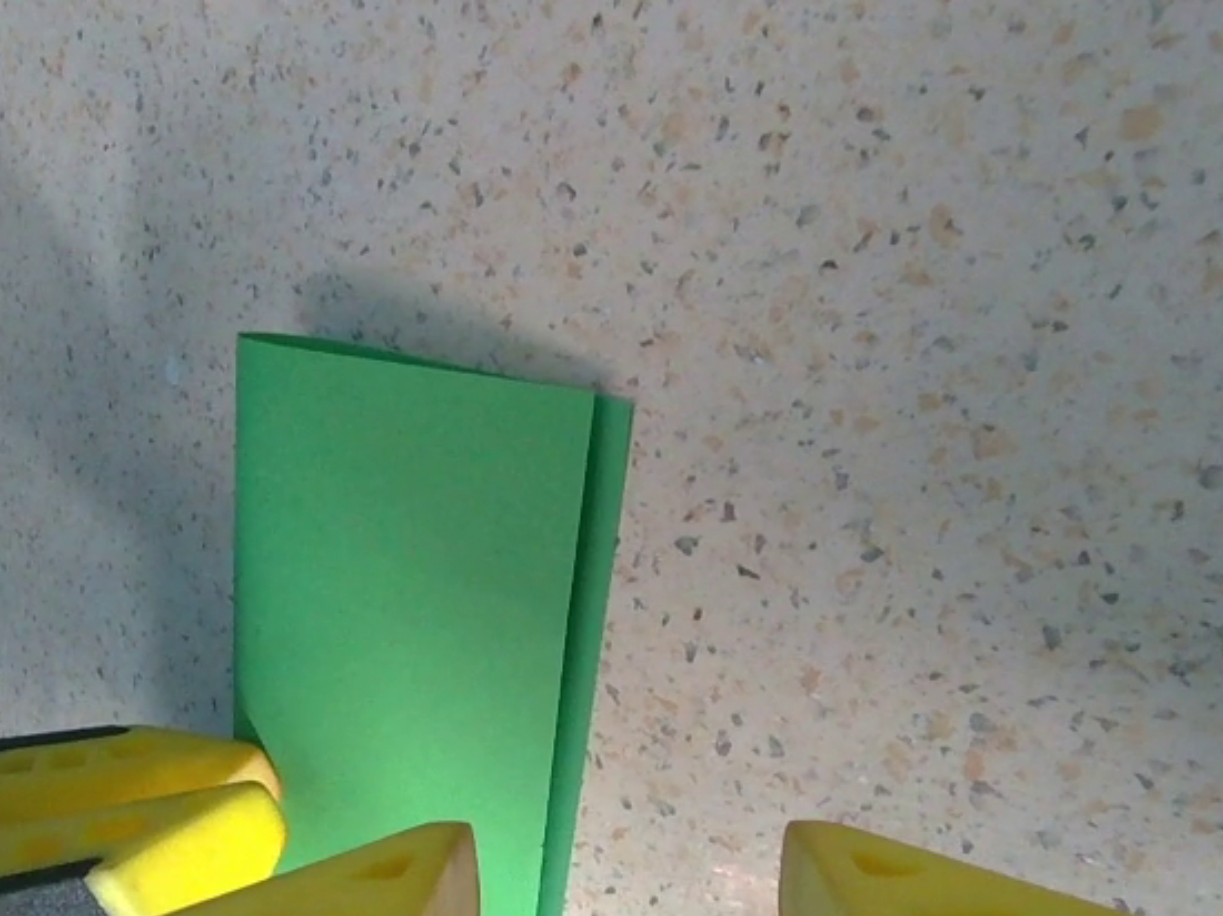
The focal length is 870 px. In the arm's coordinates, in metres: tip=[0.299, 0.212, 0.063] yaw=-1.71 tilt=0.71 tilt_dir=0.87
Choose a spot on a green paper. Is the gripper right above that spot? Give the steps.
Green paper: pixel (425, 510)
Where the gripper would land: (829, 734)
Gap right in the image ≈ -0.075 m
Gap up in the image ≈ 0.034 m
Image right, in the arm's axes = (cos(yaw), sin(yaw)) = (cos(-1.71), sin(-1.71)) = (-0.139, -0.990)
Image up, in the arm's axes = (-sin(yaw), cos(yaw)) = (0.990, -0.139)
Move = gap right × image right + gap up × image up = -0.075 × (-0.139, -0.990) + 0.034 × (0.990, -0.139) = (0.044, 0.070) m
New position = tip + move = (0.299, 0.212) + (0.044, 0.070) = (0.343, 0.282) m
Distance to move = √(0.044² + 0.070²) = 0.083 m
Lined up (within 0.02 m)? 0.083 ≥ 0.02, so no
